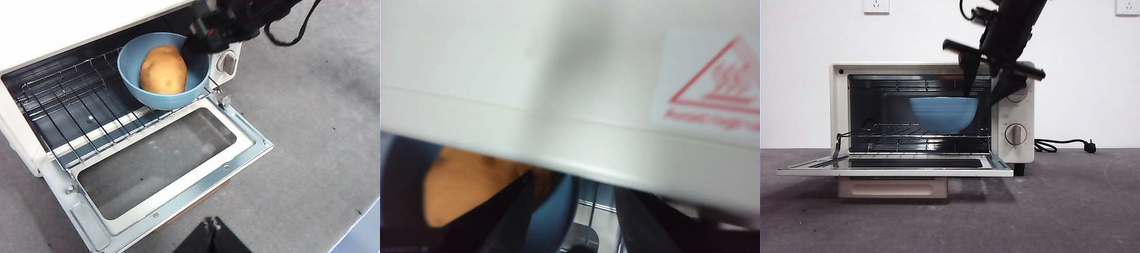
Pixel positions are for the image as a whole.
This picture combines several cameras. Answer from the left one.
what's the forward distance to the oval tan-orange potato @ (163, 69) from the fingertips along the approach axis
Projected onto the approach axis, the distance from the fingertips to the oval tan-orange potato @ (163, 69) comes to 31.5 cm.
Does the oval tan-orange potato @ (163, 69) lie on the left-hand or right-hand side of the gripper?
To bring the tool in line with the oval tan-orange potato @ (163, 69), nudge it left.
